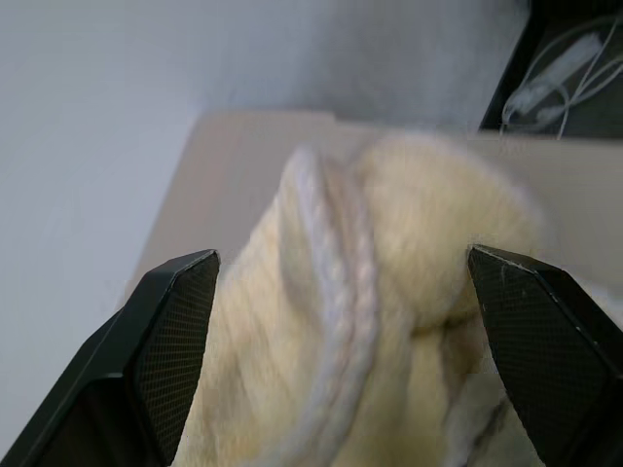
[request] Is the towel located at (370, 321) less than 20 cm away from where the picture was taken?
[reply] yes
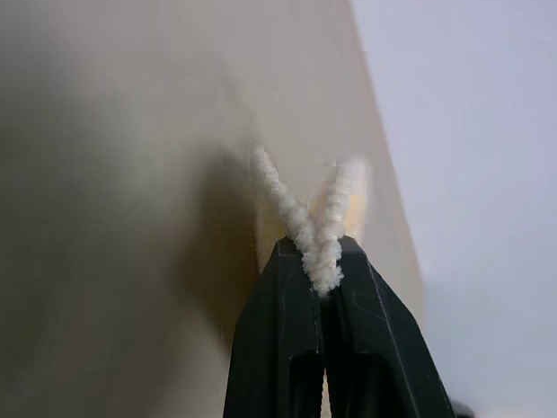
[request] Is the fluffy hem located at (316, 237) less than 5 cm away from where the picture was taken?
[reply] no
